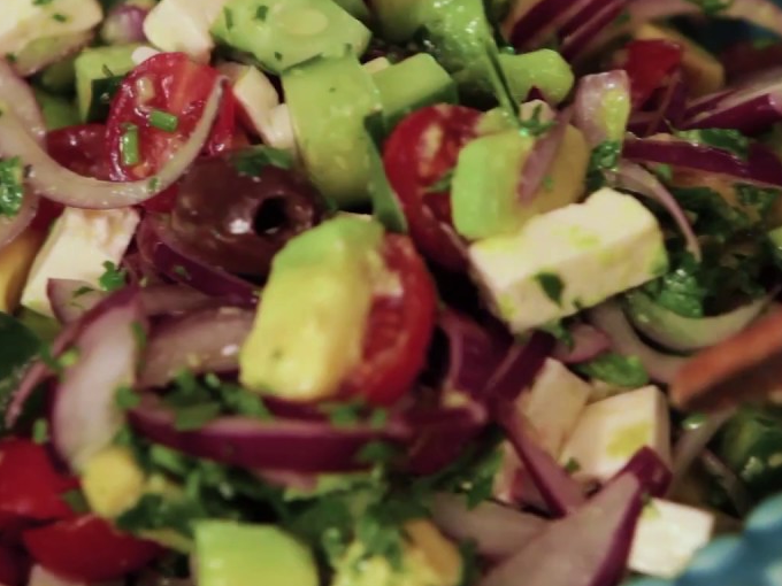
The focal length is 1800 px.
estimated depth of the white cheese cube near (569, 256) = 26 centimeters
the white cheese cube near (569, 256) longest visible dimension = 3 centimeters
